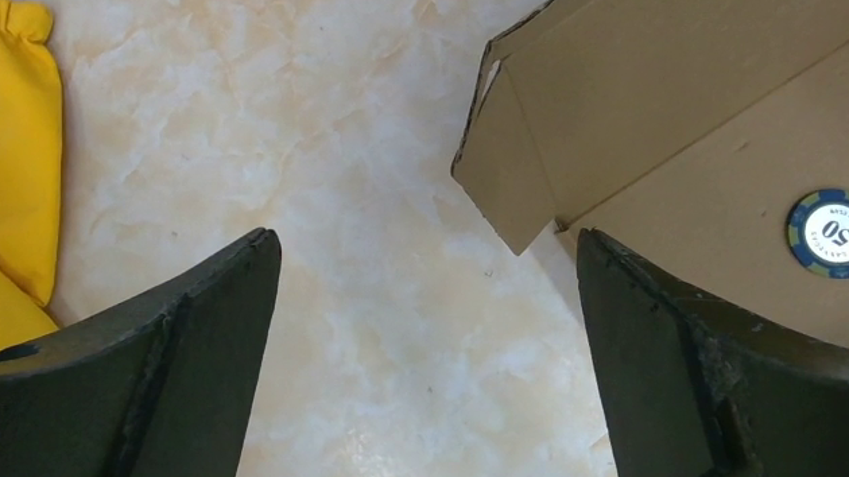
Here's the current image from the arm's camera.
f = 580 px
Input: What's the camera depth reading for the box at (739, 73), in inches? Return JSON.
Output: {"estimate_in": 8.8}
Input: Can you tell how far the blue poker chip is from the camera, in inches? Return JSON.
Output: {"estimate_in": 10.2}
Input: sideways move needed to align with the blue poker chip, in inches? Return JSON. Count left as positive.
Output: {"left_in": -7.2}
